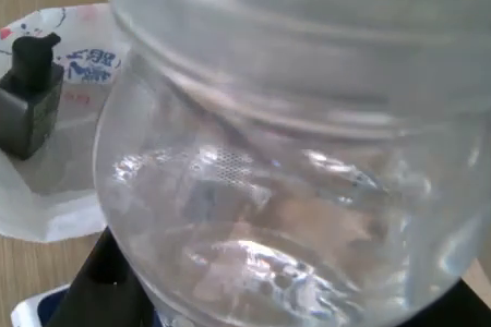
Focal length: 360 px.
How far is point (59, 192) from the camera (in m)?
0.40
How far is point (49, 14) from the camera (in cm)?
35.5
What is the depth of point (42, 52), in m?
0.34
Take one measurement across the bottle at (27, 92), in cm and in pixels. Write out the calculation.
Real size: about 12.6 cm
Edges: (16, 157), (37, 38)
Size in pixels = sqrt((37 - 16)^2 + (157 - 38)^2) = 121 px
